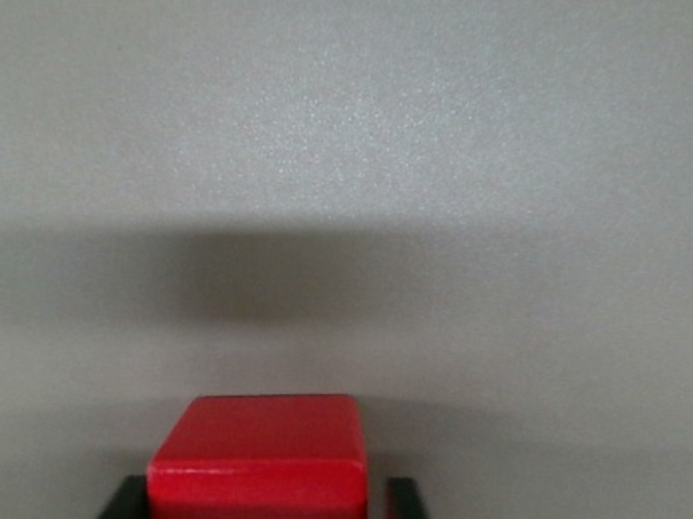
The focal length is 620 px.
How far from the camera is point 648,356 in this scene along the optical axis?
0.189 metres

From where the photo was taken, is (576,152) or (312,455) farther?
(576,152)

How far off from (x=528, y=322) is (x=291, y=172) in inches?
3.25

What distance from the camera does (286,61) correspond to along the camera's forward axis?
0.175m

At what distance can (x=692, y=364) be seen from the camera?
19.0cm

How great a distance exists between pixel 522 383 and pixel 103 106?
0.147 metres

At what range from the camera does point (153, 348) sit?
0.599 ft

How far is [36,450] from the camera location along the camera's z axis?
185 millimetres

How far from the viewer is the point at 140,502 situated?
0.140m

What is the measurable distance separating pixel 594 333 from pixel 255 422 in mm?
103

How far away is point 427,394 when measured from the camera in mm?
188

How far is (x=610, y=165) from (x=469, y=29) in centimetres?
5.6

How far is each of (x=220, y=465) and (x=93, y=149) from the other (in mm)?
98

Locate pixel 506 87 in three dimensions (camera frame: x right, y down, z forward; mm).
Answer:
(45, -49, 179)

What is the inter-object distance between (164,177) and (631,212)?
0.444ft

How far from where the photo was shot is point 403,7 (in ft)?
0.575

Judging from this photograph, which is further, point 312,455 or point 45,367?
point 45,367

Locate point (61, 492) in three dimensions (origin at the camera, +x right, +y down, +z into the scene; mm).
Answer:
(-89, 73, 186)

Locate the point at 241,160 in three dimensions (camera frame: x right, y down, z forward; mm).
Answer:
(-30, -28, 177)

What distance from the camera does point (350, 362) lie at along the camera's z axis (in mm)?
186
